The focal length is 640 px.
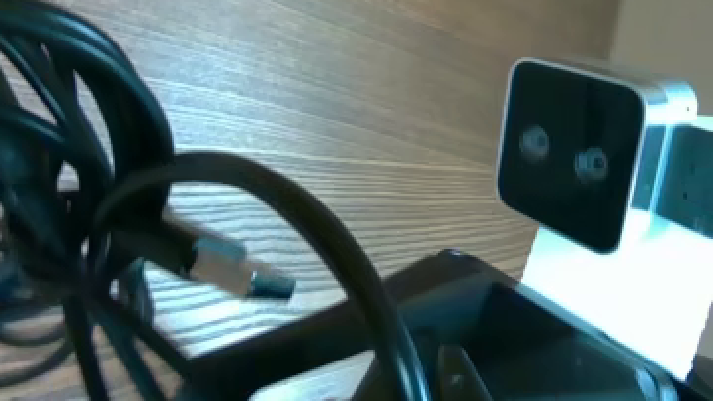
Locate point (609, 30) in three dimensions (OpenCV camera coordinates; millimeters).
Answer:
(343, -230, 822)

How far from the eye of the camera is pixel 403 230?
578 millimetres

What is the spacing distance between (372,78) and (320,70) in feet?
0.182

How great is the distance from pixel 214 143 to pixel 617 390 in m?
0.320

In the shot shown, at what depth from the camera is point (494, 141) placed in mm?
662

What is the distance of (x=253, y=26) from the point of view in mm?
406

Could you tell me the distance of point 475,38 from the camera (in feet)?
1.929

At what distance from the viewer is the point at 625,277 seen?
15.2 centimetres

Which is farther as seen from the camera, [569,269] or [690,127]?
[569,269]

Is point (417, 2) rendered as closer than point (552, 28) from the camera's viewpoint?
Yes

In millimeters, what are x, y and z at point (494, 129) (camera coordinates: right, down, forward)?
(145, -74, 656)

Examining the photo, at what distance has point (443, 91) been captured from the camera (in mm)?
571

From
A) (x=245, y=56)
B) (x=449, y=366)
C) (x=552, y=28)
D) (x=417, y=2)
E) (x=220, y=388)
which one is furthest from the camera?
(x=552, y=28)

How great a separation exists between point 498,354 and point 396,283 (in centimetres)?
3.0

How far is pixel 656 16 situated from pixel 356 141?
53.2cm

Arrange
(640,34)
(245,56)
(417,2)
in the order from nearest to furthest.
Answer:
1. (245,56)
2. (417,2)
3. (640,34)

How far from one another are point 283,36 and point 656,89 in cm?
32.2

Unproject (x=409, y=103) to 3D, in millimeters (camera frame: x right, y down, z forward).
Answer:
(46, -83, 541)

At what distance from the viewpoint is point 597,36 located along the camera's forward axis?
0.798 meters

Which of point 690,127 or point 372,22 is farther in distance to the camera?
point 372,22

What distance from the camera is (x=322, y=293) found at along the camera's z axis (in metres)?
0.518

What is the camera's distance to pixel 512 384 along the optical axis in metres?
0.130

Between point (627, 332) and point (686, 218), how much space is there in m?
0.032
